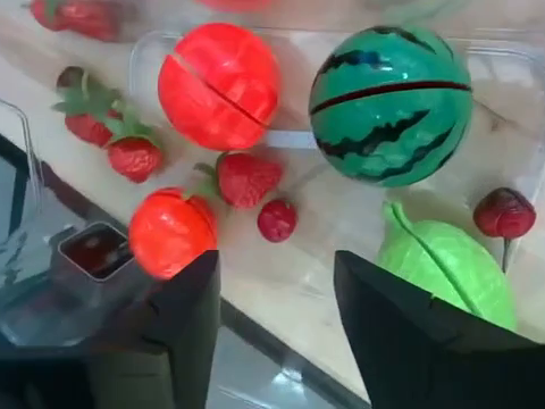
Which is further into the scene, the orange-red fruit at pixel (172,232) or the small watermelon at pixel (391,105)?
The orange-red fruit
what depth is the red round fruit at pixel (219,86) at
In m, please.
0.150 meters
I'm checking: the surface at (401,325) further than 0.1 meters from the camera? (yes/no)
No
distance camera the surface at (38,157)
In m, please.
0.283 meters
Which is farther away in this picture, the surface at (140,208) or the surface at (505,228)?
The surface at (140,208)
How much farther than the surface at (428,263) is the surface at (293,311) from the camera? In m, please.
0.087 meters
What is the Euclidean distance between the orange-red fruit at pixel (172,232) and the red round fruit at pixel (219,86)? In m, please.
0.091 meters
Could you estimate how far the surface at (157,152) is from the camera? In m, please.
0.222 meters
